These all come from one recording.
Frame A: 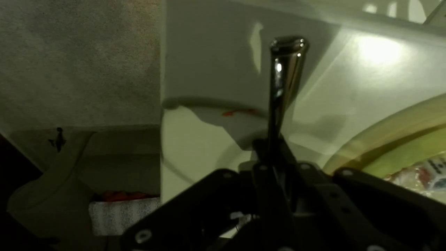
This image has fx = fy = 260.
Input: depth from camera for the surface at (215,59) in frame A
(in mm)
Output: 130
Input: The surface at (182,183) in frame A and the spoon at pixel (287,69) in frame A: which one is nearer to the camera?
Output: spoon at pixel (287,69) in frame A
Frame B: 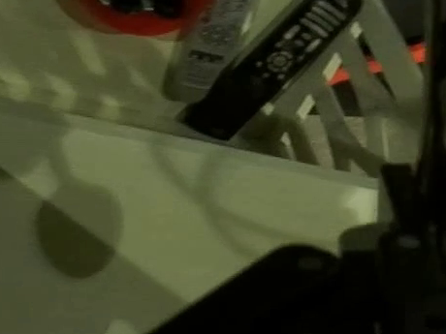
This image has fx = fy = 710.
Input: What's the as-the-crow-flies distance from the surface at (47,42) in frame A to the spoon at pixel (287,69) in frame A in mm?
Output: 1661
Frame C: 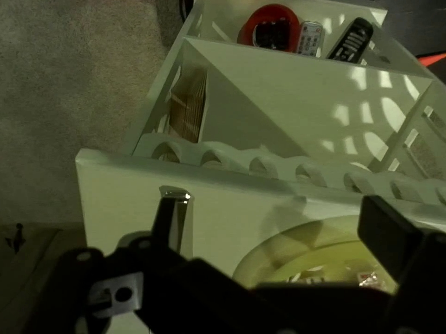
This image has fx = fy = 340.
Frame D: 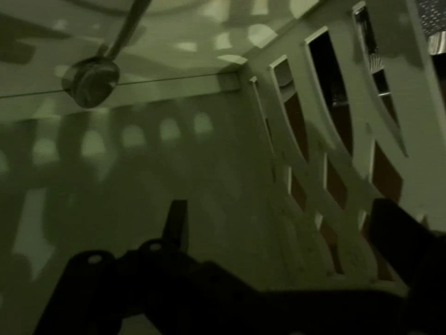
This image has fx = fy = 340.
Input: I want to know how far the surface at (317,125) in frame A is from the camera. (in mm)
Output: 160
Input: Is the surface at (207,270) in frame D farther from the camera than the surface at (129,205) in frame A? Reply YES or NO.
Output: NO
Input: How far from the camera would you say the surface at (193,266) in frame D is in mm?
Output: 96
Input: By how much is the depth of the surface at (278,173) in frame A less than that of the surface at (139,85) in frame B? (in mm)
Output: 604
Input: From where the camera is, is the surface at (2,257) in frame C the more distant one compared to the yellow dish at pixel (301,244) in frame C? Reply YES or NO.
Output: YES
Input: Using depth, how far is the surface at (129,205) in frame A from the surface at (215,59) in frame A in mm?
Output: 1664
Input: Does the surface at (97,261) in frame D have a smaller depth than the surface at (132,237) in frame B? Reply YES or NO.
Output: YES
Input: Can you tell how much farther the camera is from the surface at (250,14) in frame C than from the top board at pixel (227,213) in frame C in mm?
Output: 519
